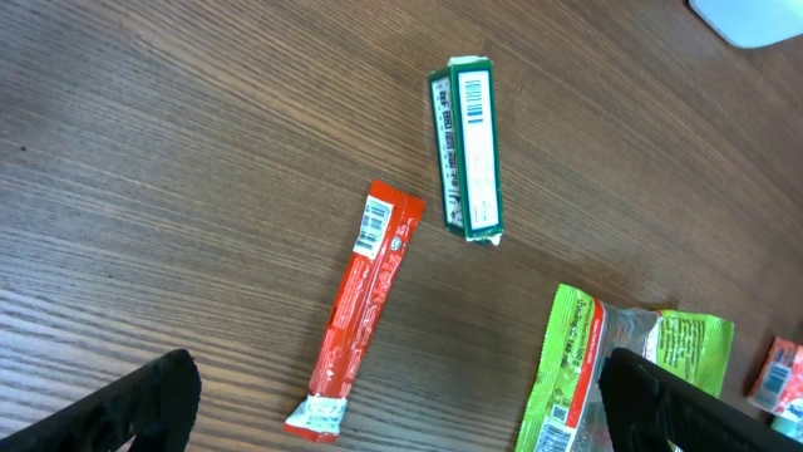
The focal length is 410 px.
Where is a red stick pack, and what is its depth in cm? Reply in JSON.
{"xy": [394, 207], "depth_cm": 23.8}
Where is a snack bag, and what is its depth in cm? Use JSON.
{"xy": [681, 339], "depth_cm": 33.5}
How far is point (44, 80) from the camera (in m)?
0.17
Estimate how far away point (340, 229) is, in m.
0.23
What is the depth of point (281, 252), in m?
0.22
